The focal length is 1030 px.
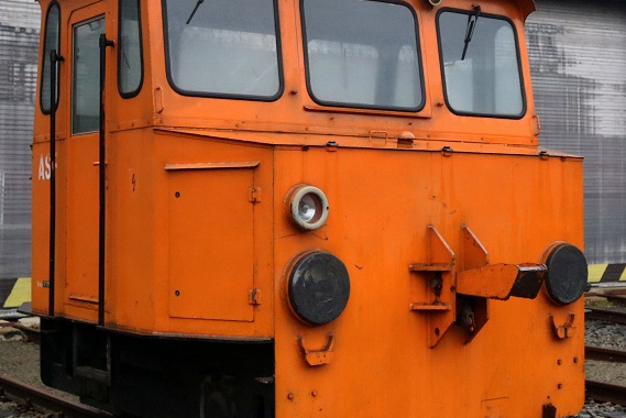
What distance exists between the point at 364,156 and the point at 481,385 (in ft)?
4.41

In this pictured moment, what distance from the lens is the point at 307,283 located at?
14.5 feet

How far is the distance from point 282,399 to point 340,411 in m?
0.32

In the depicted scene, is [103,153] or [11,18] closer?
[103,153]

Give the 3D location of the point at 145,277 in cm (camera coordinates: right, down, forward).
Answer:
(-79, 32, 496)

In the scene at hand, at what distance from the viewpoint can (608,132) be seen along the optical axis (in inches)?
612

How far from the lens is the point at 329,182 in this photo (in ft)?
15.0

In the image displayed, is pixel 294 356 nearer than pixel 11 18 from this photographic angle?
Yes

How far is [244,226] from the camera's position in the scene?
14.8 feet

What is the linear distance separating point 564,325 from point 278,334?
1.79 m

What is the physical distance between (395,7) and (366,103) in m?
0.60

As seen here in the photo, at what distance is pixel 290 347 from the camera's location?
446 centimetres

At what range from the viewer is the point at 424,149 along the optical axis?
5107 mm

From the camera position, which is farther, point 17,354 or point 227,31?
point 17,354

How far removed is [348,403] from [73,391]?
2.24 metres

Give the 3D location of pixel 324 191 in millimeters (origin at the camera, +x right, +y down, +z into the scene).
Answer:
(50, -76, 4548)

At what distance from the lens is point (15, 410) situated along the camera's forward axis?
298 inches

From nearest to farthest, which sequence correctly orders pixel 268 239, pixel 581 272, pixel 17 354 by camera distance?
pixel 268 239
pixel 581 272
pixel 17 354

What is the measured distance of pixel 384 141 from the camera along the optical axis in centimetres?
541

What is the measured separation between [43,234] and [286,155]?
2365 mm

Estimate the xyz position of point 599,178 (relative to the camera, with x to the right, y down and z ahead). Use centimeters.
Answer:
(435, -46, 1541)

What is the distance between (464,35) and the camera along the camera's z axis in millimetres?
5964

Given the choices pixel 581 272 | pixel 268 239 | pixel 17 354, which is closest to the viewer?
pixel 268 239
